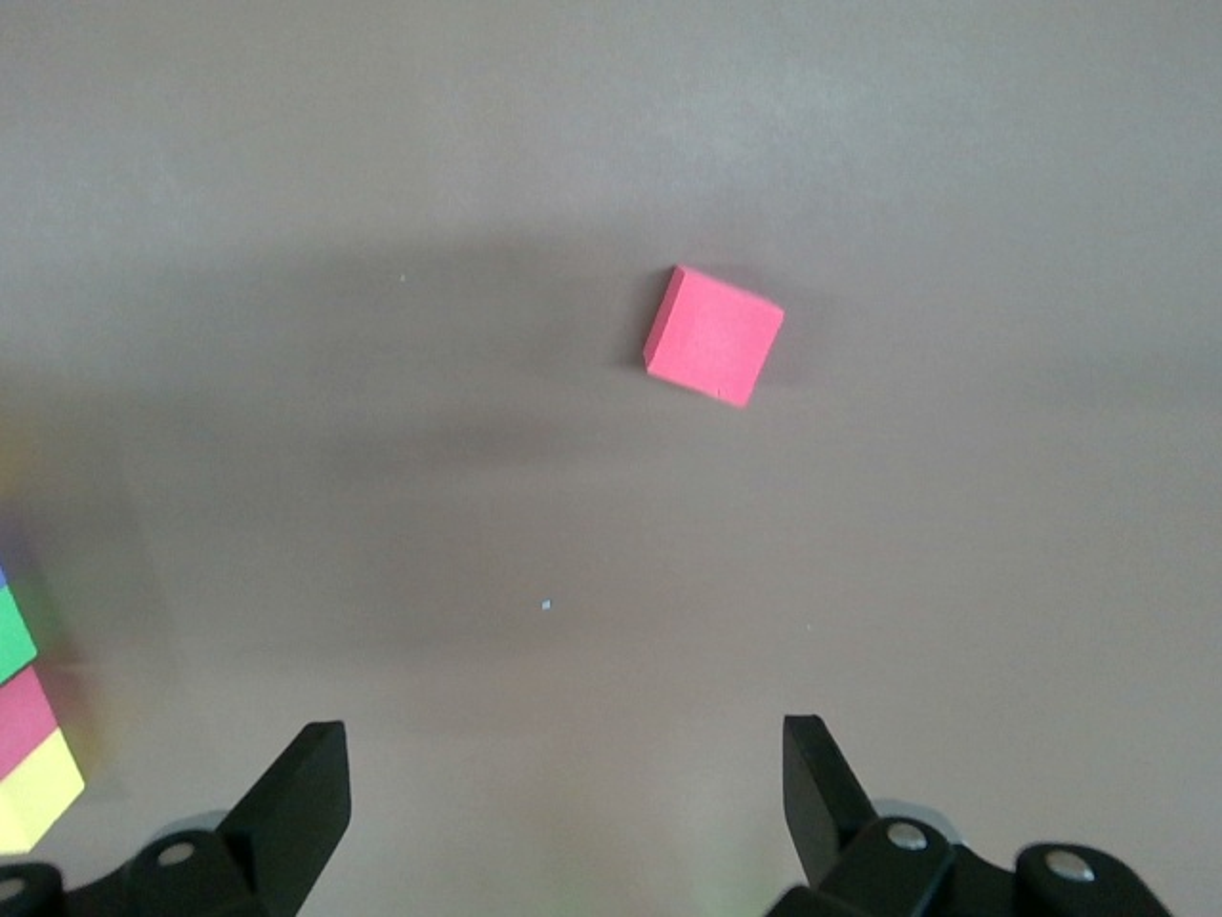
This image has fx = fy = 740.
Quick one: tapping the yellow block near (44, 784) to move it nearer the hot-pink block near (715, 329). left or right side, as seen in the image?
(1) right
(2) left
(2) left

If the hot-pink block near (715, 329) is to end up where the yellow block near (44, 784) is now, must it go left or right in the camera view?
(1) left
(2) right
(1) left

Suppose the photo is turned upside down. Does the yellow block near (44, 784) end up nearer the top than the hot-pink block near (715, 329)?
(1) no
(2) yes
(2) yes

